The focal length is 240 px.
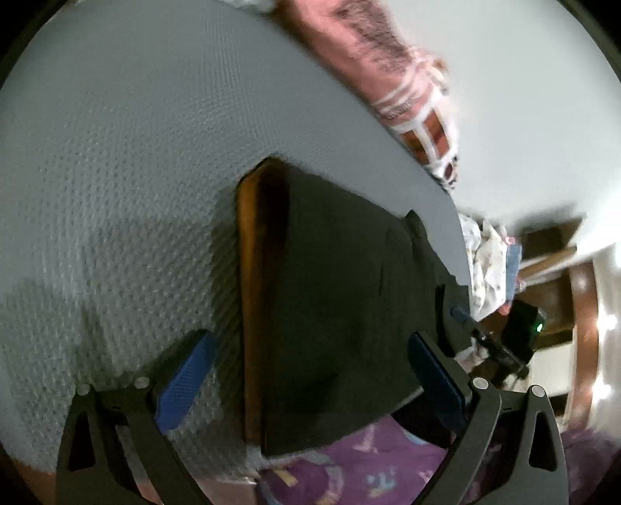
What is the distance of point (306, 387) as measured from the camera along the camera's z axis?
0.113 m

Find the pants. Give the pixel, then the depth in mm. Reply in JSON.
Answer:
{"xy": [342, 311], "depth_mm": 135}

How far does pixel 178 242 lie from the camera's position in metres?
0.112

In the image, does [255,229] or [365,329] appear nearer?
[255,229]

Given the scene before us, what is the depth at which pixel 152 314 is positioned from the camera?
0.095 m

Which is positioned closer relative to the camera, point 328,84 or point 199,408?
point 199,408

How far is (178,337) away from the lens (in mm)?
102

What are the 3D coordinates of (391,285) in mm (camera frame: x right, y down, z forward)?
(68, 19, 194)

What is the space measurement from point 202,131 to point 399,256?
19.6 centimetres

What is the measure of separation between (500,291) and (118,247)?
146.3 centimetres

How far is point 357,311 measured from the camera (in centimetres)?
14.7

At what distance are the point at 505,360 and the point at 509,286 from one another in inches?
51.22

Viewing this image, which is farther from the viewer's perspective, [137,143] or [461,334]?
[461,334]

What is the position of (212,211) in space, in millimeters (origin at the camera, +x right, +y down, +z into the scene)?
(-58, -30, 131)

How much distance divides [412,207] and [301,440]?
0.394 meters

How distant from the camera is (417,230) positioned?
299 mm

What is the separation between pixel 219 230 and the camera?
0.132 m

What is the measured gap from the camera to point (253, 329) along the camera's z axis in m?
0.122
